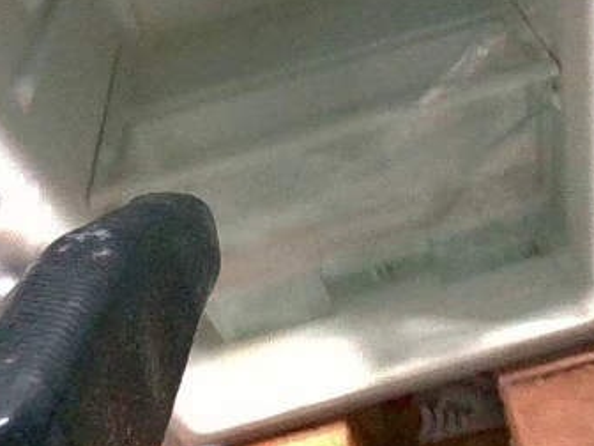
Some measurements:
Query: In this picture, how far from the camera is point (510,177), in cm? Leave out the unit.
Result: 59.2
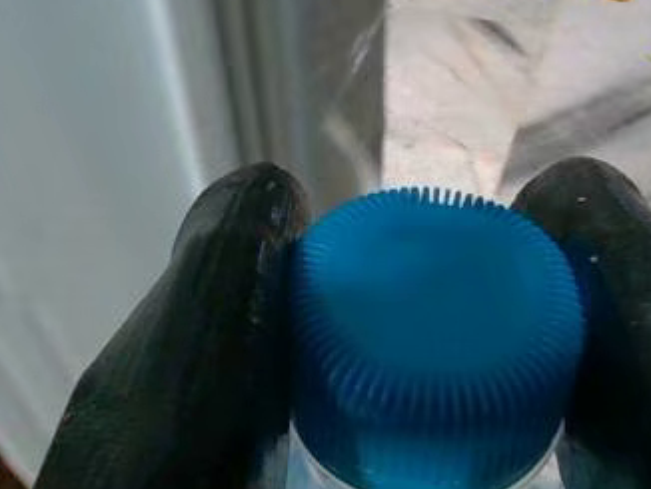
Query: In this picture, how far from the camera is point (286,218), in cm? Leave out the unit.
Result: 8.6
